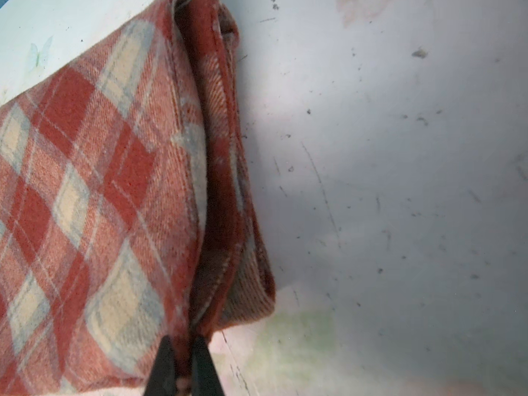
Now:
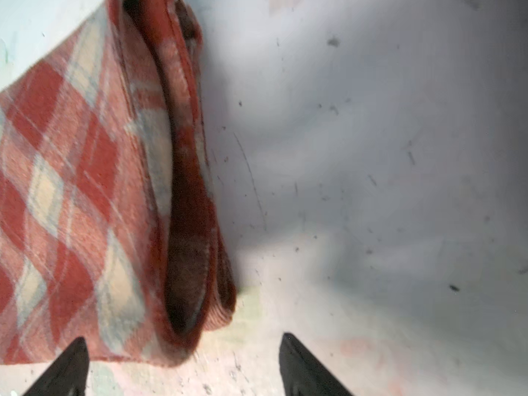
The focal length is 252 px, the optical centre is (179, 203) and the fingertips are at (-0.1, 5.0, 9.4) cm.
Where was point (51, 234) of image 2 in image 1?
[72, 244]
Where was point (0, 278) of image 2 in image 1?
out of view
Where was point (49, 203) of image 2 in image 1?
[70, 211]
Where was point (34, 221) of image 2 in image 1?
[58, 230]
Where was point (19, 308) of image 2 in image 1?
[14, 331]
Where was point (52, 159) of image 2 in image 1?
[81, 167]
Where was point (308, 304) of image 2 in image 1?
[396, 335]
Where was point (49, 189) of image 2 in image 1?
[71, 197]
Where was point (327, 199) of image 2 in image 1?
[417, 215]
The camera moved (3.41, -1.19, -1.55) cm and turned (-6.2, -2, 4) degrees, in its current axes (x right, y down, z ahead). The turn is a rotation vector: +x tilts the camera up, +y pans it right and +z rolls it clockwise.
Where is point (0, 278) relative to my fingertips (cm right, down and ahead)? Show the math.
Match in image 1: out of view, so can't triangulate
Estimated depth ≈ 22.8 cm
Right of the camera ≈ -16.4 cm
Down from the camera ≈ 6.4 cm
From the fingertips = (right, down, depth) - fingertips = (-16.4, 6.4, 22.8) - (-0.1, 5.0, 9.4) = (-16.3, 1.4, 13.4) cm
If I closed now, would that point be between the fingertips? no
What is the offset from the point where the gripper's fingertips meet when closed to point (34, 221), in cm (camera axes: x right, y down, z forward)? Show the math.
Match in image 1: (58, 230)
Lens distortion: small
Without the rotation = (58, 230) rotated by (6.2, 2, -4) degrees = (71, 210)
Parallax in x = 71 - 34 = 37 px
Pixels from centre = 71 - 179 = -108 px
Depth = (focal length · move right - pixels from centre · move ahead) / parallax = (252 · 3.41 - (-108) · (-1.55)) / 37 = (859.32 - 167.4) / 37 = 691.92 / 37 = 18.7 cm
Right of the camera = (x - centre x) · depth / focal length = (34 - 179) · 18.7 / 252 = -10.8 cm
Down from the camera = (y - centre y) · depth / focal length = (221 - 203) · 18.7 / 252 = 1.3 cm
From the fingertips = (right, down, depth) - fingertips = (-10.8, 1.3, 18.7) - (-0.1, 5.0, 9.4) = (-10.7, -3.7, 9.3) cm
If I closed now, would that point be between the fingertips? no
